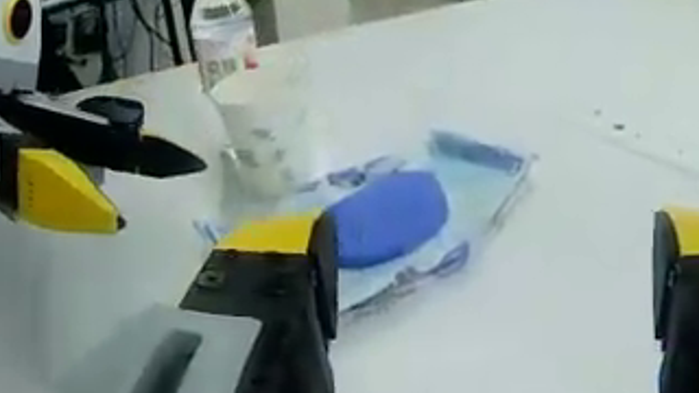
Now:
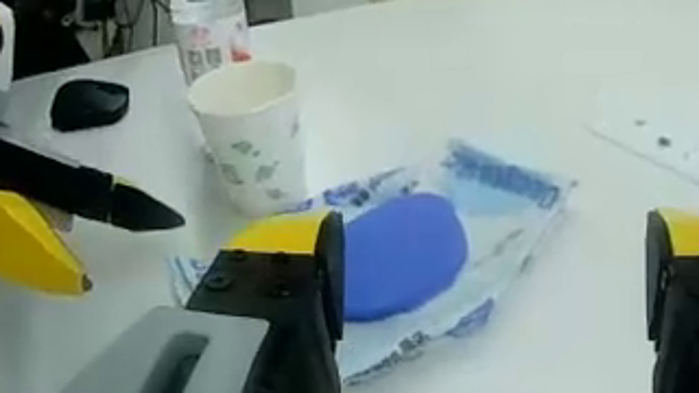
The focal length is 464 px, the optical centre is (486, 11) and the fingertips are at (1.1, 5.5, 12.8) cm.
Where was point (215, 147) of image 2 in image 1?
[234, 137]
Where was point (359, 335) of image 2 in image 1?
[356, 279]
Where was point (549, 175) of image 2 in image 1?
[515, 150]
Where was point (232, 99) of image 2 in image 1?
[252, 92]
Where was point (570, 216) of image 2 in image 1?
[536, 185]
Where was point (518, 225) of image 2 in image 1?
[491, 190]
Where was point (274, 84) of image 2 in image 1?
[284, 85]
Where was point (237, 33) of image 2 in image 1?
[249, 45]
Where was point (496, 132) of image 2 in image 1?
[474, 124]
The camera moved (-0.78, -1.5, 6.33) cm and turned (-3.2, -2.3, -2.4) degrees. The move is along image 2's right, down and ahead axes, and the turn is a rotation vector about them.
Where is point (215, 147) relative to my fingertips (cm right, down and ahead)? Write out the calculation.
In image 1: (234, 137)
Lens distortion: too large to triangulate
Estimated depth ~ 22.9 cm
Right of the camera ~ -15.9 cm
Down from the camera ~ 8.0 cm
From the fingertips = (right, down, depth) - fingertips = (-15.9, 8.0, 22.9) - (1.1, 5.5, 12.8) = (-17.0, 2.5, 10.1) cm
Between the fingers? no
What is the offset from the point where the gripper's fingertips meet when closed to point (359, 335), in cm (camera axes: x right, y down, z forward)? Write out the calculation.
In image 1: (356, 279)
Lens distortion: too large to triangulate
Estimated depth ~ 16.1 cm
Right of the camera ~ -5.6 cm
Down from the camera ~ 14.2 cm
From the fingertips = (right, down, depth) - fingertips = (-5.6, 14.2, 16.1) - (1.1, 5.5, 12.8) = (-6.7, 8.7, 3.3) cm
Between the fingers? no
